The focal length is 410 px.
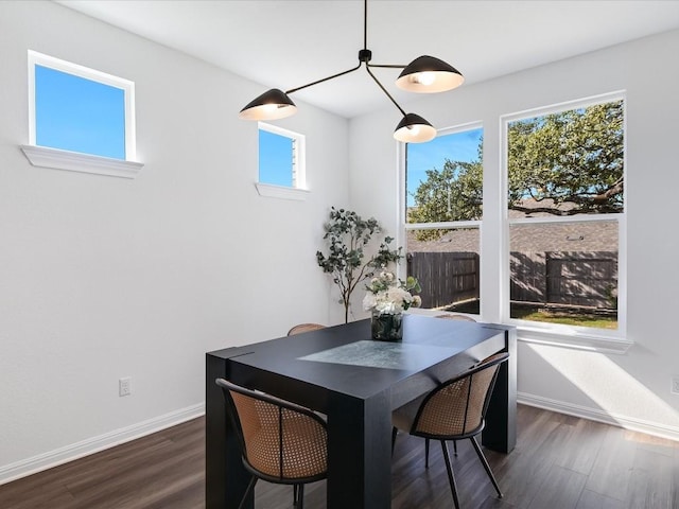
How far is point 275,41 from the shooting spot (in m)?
3.08

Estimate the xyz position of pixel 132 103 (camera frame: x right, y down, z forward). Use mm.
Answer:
(-1512, -1102, 2973)

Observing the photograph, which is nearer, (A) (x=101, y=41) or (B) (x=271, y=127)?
(A) (x=101, y=41)

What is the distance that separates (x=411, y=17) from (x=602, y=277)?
2.48 metres

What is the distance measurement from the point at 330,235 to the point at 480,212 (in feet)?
5.34

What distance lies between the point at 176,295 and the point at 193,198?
2.58 feet

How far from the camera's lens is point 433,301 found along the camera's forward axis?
4.33 metres

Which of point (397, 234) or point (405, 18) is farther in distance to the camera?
point (397, 234)

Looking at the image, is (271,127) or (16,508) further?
(271,127)

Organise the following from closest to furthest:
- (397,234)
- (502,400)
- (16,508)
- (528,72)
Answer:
(16,508) → (502,400) → (528,72) → (397,234)

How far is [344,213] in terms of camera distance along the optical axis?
4.73 m

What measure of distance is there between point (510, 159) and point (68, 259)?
11.9ft

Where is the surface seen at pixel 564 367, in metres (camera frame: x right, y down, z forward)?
(1.86, 0.93, 3.37)

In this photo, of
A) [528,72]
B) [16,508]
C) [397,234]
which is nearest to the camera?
[16,508]

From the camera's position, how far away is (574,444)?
9.12 feet

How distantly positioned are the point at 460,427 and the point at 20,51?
3.27 metres

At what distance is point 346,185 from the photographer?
488cm

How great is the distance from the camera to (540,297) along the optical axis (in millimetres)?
3600

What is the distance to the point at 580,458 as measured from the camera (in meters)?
2.59

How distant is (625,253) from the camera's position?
3139mm

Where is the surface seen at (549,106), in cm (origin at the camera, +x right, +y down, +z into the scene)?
(179, -126, 347)

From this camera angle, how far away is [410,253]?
4.49 m

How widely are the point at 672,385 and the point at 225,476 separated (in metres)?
3.08
